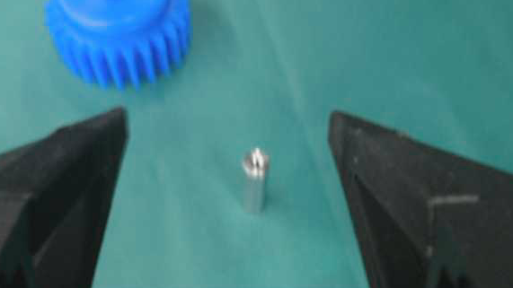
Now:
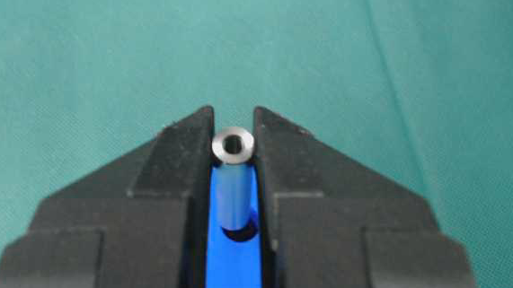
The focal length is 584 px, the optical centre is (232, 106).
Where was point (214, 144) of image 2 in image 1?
moved
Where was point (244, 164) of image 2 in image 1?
moved
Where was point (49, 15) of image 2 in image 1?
out of view
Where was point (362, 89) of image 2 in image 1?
out of view
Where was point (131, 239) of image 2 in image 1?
on the gripper
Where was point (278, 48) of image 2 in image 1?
out of view
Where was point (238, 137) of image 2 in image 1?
moved
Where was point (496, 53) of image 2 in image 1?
out of view
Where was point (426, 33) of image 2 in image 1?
out of view
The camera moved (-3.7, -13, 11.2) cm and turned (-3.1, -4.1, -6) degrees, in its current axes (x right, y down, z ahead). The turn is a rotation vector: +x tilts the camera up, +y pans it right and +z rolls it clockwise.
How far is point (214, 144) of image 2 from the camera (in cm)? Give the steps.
Same point in image 1: it moved, so can't triangulate
Depth: about 13.6 cm
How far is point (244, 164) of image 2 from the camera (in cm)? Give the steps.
Same point in image 1: it moved, so can't triangulate
Depth: about 13.6 cm
